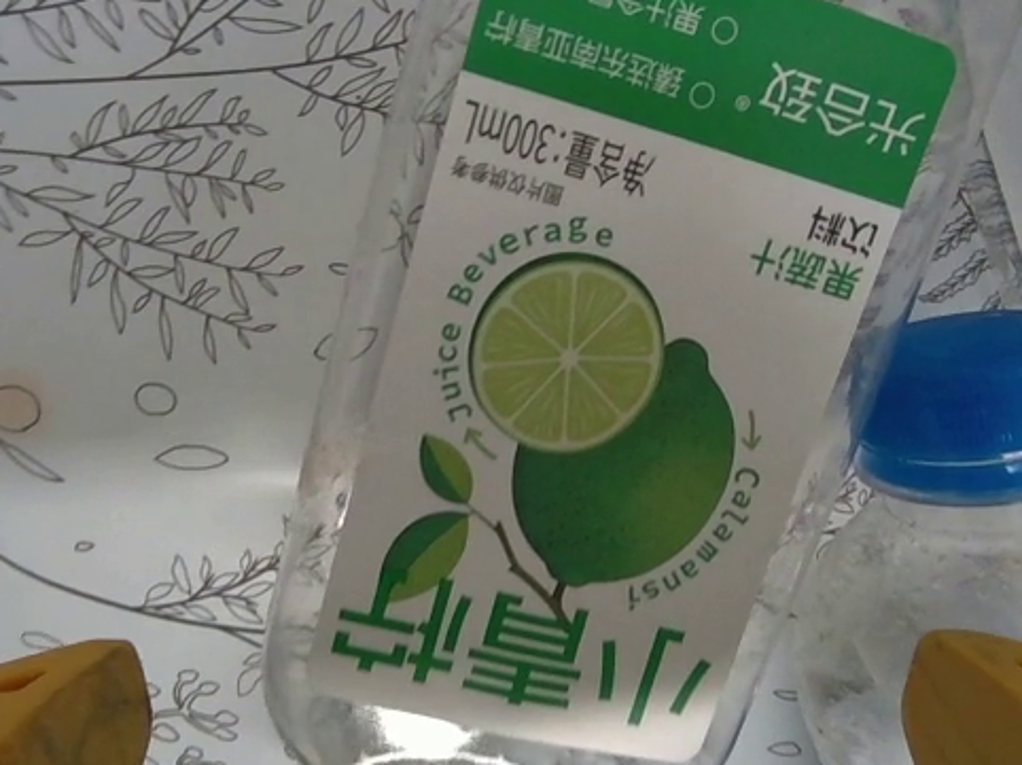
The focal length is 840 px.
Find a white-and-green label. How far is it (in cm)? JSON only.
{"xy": [683, 145], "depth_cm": 8.9}
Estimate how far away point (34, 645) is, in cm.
14.1
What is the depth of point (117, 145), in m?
0.123
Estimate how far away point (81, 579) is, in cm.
13.9
